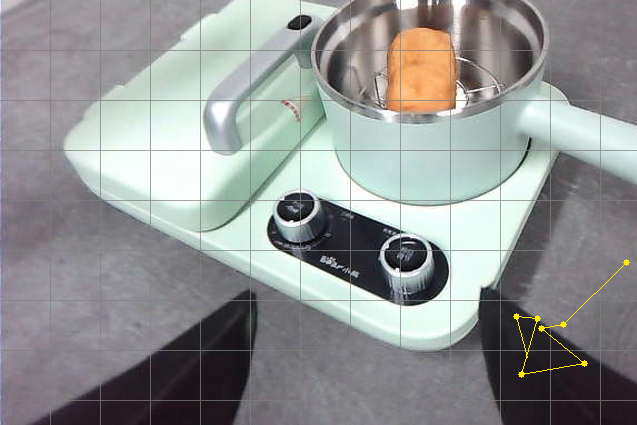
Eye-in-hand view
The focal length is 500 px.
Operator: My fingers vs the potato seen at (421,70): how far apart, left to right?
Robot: right: 3.6 cm
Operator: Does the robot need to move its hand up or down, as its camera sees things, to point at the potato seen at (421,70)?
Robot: up
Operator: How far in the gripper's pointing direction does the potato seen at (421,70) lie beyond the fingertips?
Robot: 22.2 cm
